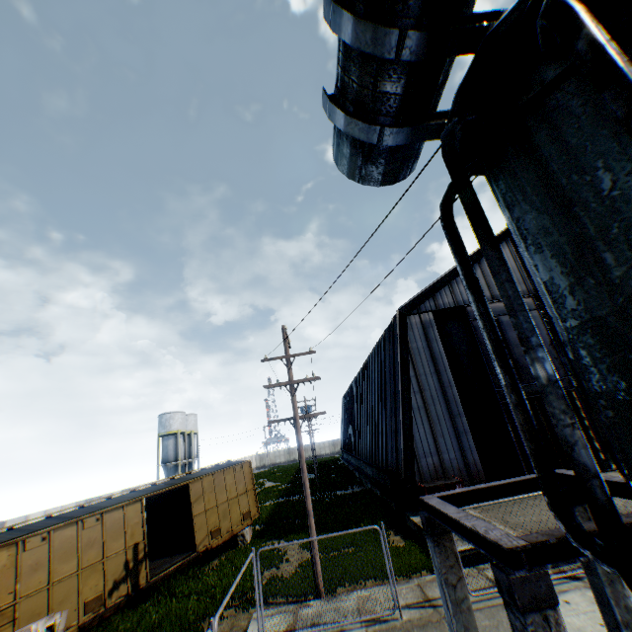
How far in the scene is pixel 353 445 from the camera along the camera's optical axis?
4116cm

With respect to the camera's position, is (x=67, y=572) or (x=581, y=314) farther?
(x=67, y=572)

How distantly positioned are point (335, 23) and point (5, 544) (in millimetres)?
15077

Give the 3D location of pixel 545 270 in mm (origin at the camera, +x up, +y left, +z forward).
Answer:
(243, -1215, 1673)

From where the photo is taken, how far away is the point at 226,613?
10.7 meters

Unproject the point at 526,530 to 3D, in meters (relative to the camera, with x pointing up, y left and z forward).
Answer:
(-7.60, -7.46, 11.18)

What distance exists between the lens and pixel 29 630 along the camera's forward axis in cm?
916

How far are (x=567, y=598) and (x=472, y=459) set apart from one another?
32.0 feet

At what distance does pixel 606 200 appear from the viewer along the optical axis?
1.36 meters

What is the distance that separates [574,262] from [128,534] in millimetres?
16934

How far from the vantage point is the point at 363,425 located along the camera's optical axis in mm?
32500

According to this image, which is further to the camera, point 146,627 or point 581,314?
point 146,627

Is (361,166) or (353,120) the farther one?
(361,166)

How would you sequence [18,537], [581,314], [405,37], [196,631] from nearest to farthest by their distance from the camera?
[581,314] < [405,37] < [196,631] < [18,537]

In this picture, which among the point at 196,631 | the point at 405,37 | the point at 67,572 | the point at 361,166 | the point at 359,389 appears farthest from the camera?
the point at 359,389

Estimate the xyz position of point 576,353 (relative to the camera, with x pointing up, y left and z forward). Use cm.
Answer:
(-18, -129, 157)

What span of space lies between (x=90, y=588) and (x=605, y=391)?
16205mm

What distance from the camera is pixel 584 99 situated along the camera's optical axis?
145 cm

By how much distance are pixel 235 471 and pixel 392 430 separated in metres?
10.0

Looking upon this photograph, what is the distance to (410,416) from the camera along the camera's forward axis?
1819 cm

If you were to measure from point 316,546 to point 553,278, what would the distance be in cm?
1246

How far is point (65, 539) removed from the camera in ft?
36.0

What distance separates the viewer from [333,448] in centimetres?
7700
